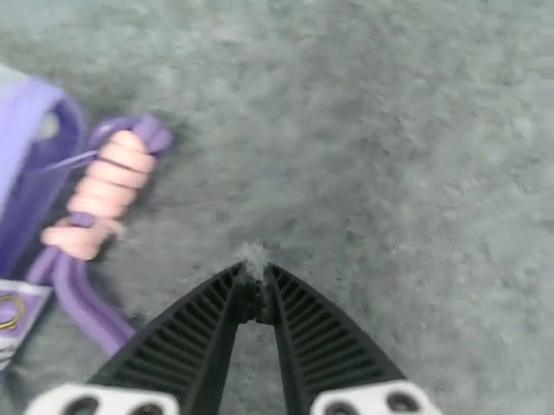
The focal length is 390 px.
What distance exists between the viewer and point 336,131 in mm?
156

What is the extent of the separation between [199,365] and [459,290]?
0.346ft

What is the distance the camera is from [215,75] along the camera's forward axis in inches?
6.09

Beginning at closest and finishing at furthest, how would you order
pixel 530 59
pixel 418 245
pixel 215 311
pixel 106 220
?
1. pixel 215 311
2. pixel 106 220
3. pixel 418 245
4. pixel 530 59

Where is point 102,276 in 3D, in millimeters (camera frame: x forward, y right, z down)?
(136, -64, 24)

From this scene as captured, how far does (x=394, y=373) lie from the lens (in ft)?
0.275

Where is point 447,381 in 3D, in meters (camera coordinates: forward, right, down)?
(0.142, 0.059, 0.063)

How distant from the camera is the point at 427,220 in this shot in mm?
153

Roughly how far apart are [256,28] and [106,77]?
6.2 cm

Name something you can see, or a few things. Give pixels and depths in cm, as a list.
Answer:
- purple loop strap (78, 295): 13.0 cm

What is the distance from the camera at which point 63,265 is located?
0.128m

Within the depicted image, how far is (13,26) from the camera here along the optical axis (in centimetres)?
14.9

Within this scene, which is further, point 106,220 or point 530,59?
point 530,59

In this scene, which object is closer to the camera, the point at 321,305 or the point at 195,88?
the point at 321,305

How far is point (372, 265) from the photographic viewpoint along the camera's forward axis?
0.484ft

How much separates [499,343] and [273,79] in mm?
134

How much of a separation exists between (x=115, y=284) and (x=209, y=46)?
0.322ft

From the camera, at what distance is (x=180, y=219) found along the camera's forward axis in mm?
143
